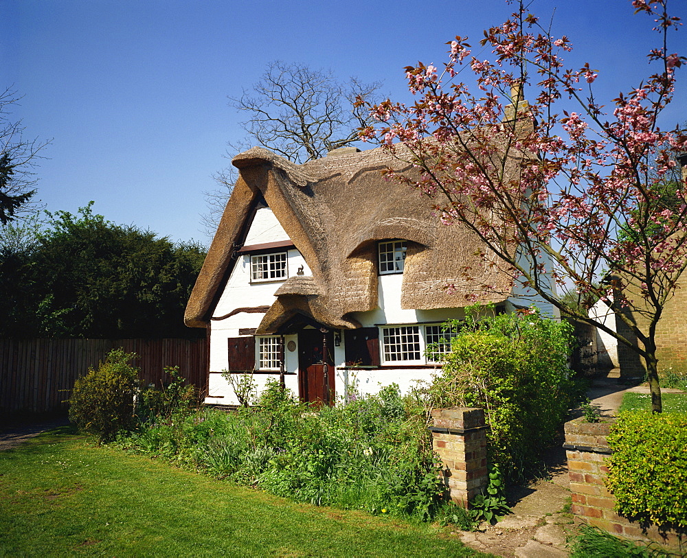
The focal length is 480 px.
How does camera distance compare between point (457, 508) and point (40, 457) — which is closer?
point (457, 508)

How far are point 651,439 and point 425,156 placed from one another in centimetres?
354

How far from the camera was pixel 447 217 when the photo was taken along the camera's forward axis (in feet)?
17.9

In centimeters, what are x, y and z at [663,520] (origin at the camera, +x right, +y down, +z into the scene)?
(259, 196, 386)

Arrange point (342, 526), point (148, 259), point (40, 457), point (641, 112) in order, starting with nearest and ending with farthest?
1. point (641, 112)
2. point (342, 526)
3. point (40, 457)
4. point (148, 259)

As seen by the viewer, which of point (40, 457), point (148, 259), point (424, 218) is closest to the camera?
point (40, 457)

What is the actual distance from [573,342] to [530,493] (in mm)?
8319

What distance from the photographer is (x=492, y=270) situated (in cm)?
1044

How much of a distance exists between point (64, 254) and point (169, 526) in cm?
1471

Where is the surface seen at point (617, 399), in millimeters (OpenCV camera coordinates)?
(7338, 3223, 12766)

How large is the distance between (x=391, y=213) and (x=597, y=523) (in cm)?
941

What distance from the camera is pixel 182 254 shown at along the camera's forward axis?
61.5ft

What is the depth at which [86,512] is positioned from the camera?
18.5 feet

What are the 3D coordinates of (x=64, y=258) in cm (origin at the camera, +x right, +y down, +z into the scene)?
(-986, -73, 1681)

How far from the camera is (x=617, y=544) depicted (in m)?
4.02

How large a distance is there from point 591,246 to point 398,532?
339cm

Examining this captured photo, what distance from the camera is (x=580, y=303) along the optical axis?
15.4ft

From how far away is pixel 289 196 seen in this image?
13734mm

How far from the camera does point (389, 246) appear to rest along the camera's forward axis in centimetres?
1277

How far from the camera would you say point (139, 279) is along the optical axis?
17.2 metres

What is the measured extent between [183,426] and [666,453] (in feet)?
24.3

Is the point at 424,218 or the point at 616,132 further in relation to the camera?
the point at 424,218

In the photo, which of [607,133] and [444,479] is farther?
[444,479]
